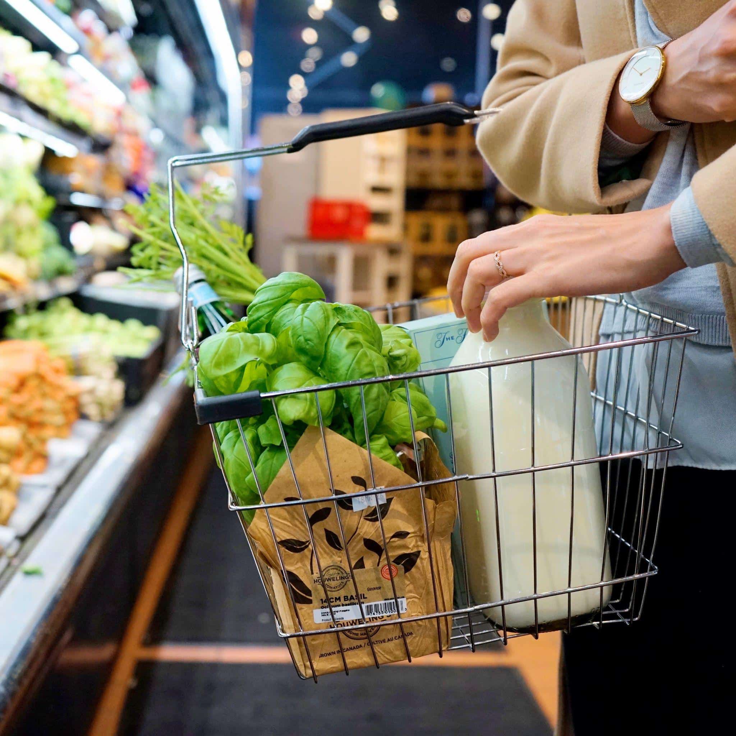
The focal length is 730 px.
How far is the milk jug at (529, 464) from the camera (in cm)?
70.4
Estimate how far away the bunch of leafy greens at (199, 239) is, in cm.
98.2
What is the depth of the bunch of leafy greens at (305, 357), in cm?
63.8
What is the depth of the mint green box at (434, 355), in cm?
82.5
